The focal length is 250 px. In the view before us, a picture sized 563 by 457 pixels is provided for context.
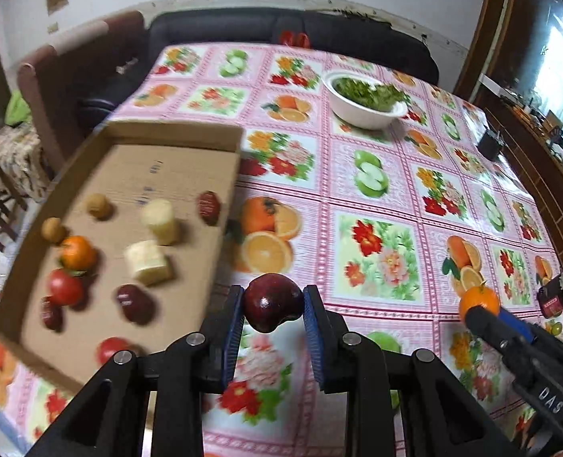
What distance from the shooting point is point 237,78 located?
40.0 cm

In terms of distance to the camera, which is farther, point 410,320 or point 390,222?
point 390,222

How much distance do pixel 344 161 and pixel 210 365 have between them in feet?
0.960

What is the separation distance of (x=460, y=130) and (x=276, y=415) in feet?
2.099

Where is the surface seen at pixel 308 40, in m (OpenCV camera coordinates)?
(0.146, -0.969, 1.001)

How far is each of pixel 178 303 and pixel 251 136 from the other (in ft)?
0.771

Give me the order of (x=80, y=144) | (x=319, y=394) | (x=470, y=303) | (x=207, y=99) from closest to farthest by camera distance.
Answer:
(x=470, y=303), (x=319, y=394), (x=207, y=99), (x=80, y=144)

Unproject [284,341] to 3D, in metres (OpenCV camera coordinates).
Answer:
(0.003, 0.088, 0.178)

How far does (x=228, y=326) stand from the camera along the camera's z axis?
0.088 meters

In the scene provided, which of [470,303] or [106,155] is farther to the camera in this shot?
[106,155]

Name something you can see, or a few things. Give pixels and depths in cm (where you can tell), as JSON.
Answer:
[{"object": "dark red plum", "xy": [272, 302], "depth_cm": 10.7}, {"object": "tomato", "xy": [64, 287], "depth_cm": 14.0}, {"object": "sofa", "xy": [252, 26], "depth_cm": 103.3}, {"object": "chair", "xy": [56, 83]}, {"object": "cardboard tray", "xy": [188, 139], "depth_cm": 27.9}]

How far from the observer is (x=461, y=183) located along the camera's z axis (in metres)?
0.323

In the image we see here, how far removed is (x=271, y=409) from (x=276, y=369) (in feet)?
0.107

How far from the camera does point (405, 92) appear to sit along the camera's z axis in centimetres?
44.0

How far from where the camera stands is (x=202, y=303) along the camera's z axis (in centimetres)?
15.1

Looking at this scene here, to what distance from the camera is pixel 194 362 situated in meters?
0.069

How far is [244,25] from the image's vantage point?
3.369 feet

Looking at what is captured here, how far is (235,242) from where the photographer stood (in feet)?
0.734
